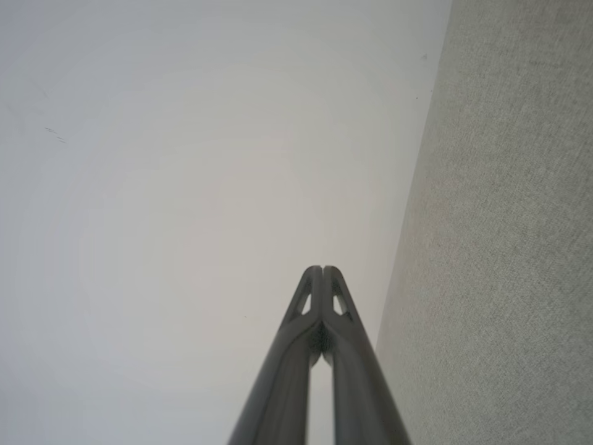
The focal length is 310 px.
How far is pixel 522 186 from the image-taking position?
0.169 metres

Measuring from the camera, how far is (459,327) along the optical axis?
0.235 metres

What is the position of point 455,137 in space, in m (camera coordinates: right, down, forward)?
(0.137, -0.073, 0.253)

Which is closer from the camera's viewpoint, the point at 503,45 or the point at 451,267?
the point at 503,45

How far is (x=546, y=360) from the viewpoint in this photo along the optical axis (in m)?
0.149

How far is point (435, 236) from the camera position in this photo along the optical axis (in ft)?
0.947

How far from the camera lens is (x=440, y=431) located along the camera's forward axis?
0.270m

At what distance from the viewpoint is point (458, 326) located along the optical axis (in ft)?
0.776

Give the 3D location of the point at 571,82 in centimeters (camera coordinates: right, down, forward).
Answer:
(13.3, -6.8, 13.4)

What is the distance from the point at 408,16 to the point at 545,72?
14.96 inches

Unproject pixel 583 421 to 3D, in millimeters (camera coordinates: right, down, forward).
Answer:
(133, 93, 126)

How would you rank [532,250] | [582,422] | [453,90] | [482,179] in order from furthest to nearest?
1. [453,90]
2. [482,179]
3. [532,250]
4. [582,422]

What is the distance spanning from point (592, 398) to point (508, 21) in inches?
8.63

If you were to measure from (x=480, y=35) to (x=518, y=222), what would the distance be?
0.493 feet

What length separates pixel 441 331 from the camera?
0.266 m

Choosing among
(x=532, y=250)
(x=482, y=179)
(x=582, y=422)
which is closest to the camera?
(x=582, y=422)

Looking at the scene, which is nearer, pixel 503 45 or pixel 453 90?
pixel 503 45

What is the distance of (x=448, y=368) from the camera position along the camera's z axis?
0.254m

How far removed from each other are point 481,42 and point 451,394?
0.285 m

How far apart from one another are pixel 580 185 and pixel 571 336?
73 mm

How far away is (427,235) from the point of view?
30.9cm

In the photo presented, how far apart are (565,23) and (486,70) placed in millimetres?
72

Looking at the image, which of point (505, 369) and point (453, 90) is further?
point (453, 90)
